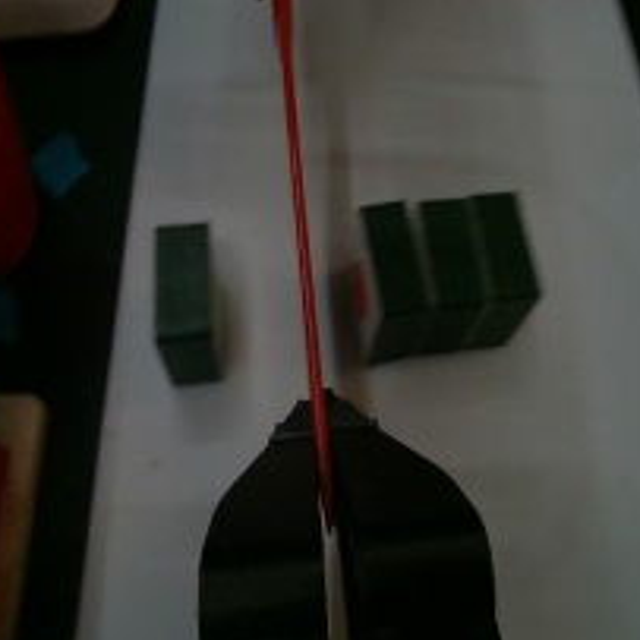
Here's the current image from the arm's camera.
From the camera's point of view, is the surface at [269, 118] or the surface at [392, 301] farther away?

The surface at [269, 118] is deeper.

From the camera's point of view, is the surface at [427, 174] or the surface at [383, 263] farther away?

The surface at [427, 174] is deeper.

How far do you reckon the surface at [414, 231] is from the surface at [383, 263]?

Roughly 1.5 cm.

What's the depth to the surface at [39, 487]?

Looks like 17.6 cm.

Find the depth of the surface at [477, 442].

About 19.4 cm from the camera.

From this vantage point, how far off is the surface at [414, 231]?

17.5 cm.

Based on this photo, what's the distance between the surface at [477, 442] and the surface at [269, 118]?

It's about 14.9 cm.

